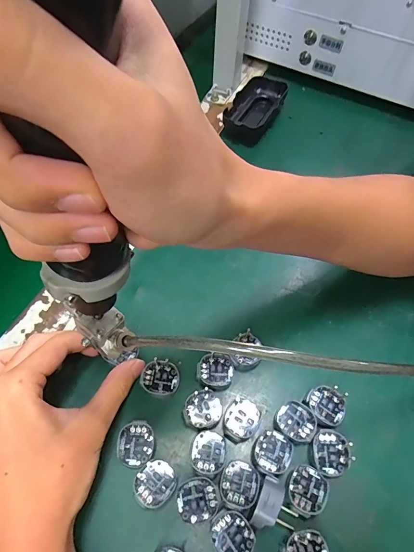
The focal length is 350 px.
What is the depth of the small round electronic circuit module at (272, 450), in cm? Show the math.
Edges: (274, 429), (274, 476)
Actual span ~ 3.2 cm
Apparent span = 476 - 429 = 47 px
Distance = focal length * actual span / apparent span = 350 * 3.2 / 47 = 23.8 cm
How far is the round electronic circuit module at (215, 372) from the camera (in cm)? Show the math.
Edges: (215, 353), (215, 391)
Actual span ~ 2.9 cm
Apparent span = 391 - 353 = 38 px
Distance = focal length * actual span / apparent span = 350 * 2.9 / 38 = 26.7 cm
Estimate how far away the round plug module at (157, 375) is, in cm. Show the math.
Edges: (139, 377), (180, 377)
Actual span ~ 3.0 cm
Apparent span = 180 - 139 = 41 px
Distance = focal length * actual span / apparent span = 350 * 3.0 / 41 = 25.6 cm
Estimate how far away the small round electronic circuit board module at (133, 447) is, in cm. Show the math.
Edges: (137, 420), (137, 468)
Actual span ~ 3.3 cm
Apparent span = 468 - 420 = 48 px
Distance = focal length * actual span / apparent span = 350 * 3.3 / 48 = 24.1 cm
